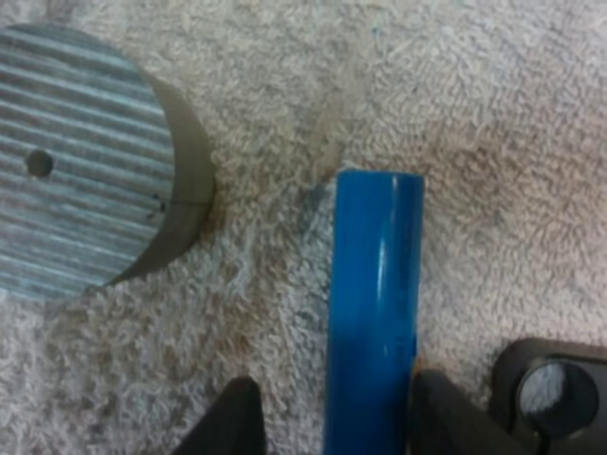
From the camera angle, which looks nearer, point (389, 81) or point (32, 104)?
point (32, 104)

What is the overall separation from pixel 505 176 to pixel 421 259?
0.084ft

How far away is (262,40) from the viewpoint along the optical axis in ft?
0.418

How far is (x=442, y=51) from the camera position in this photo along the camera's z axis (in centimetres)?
12.6

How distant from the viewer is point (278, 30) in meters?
0.127

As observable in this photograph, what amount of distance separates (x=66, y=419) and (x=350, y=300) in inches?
2.85

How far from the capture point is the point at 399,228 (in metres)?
0.114

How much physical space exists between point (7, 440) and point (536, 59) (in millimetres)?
147

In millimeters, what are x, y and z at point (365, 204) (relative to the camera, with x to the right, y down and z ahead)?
(10, -7, 113)

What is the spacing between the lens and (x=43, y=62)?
0.333 ft

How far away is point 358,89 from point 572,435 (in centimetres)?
8.4

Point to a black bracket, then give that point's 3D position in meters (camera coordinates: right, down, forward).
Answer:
(551, 399), at (0.049, 0.034, 0.122)

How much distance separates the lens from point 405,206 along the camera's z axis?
0.114 meters

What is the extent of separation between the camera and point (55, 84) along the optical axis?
10.2 cm

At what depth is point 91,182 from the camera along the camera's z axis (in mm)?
102

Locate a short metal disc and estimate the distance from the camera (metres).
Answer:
[80,161], 0.102 metres

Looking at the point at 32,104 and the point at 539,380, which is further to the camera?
the point at 539,380

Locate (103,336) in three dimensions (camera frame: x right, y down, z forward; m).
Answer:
(-0.048, 0.023, 0.132)

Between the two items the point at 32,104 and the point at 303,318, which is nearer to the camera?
the point at 32,104
